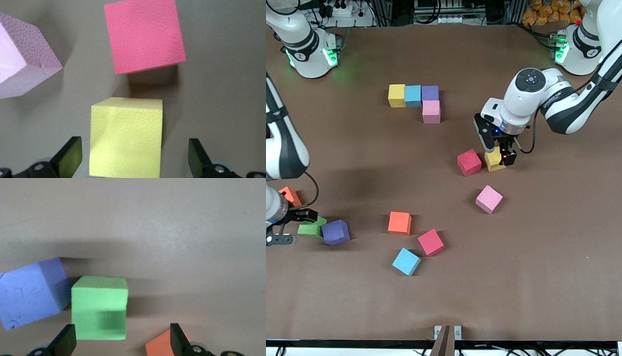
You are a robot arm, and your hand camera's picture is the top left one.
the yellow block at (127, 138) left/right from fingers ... left by 0.2 in
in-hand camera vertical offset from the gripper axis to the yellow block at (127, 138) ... up by 0.6 in
